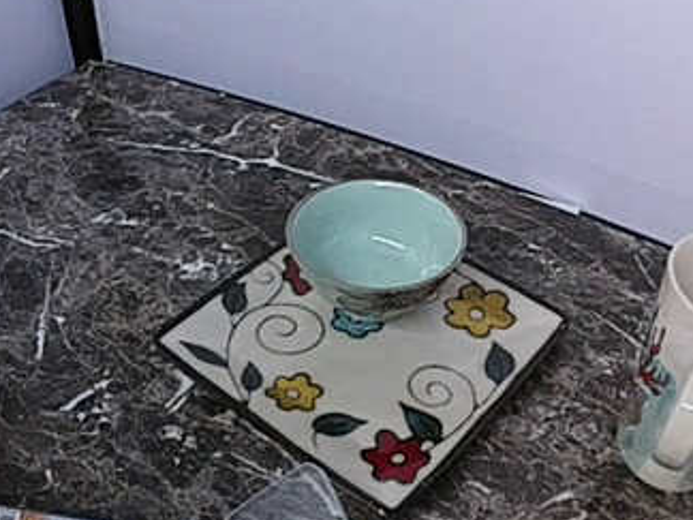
What's the depth to the point at (217, 414)? Approximately 45.5 cm.
What's the depth to the point at (467, 110)? Approximately 67.7 cm.
What's the depth to the point at (110, 37)? Approximately 89.6 cm.
What's the depth to the point at (642, 510)? Approximately 40.1 cm.
What's the depth to the point at (619, 341)? Approximately 51.1 cm.
